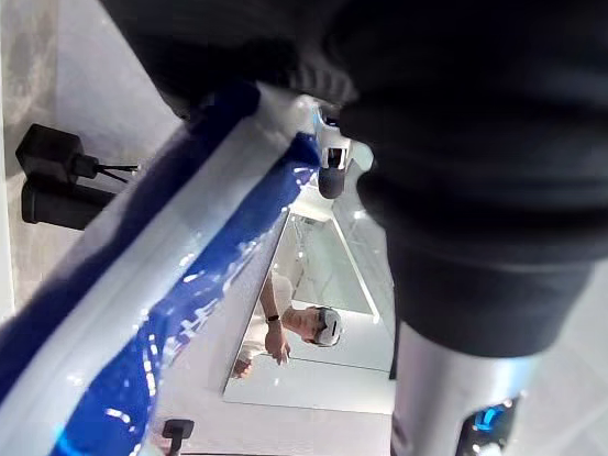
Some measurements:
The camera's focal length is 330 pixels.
Looking at this photo, what's the depth of the tube at 150,326 (millimeters)? Roughly is fine.
Around 76 millimetres
closer to camera: the point at 426,360 or the point at 239,444?
The point at 426,360
How far into the scene is the point at 496,77, counting from the camera (millimeters)? Roughly is fine.
Around 45 millimetres
What is the distance between the camera and the point at 187,412 (millimeters)? Roughly is fine.
Around 790 millimetres
Verify: the point at 227,376 has smaller depth from the camera than the point at 186,229.
No
